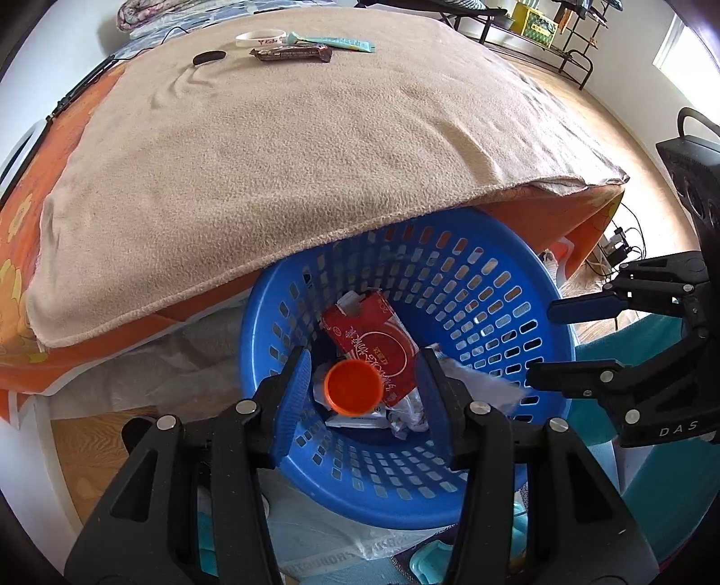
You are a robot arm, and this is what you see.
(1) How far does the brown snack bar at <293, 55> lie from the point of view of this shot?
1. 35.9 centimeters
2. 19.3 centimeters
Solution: 2
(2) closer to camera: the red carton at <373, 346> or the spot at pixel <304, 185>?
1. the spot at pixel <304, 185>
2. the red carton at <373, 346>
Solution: 1
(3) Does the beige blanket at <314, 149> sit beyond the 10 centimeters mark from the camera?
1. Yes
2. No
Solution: 1
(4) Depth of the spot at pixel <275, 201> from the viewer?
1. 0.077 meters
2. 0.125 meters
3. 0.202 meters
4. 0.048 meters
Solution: 2
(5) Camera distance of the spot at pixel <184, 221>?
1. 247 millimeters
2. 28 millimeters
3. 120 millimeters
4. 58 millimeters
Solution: 3
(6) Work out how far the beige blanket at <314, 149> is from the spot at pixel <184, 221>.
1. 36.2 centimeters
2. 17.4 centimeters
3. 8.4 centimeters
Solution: 3
